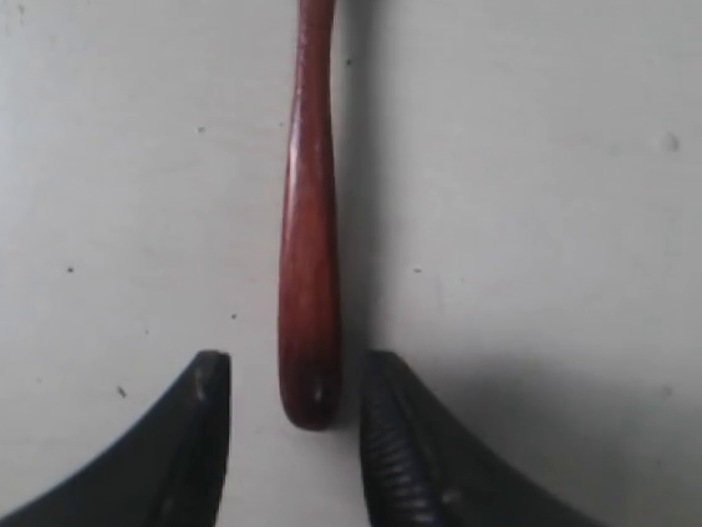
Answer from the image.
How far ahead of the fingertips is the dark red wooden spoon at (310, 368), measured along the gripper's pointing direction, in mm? Along the gripper's pointing direction, the dark red wooden spoon at (310, 368) lies ahead of the fingertips by 15 mm.
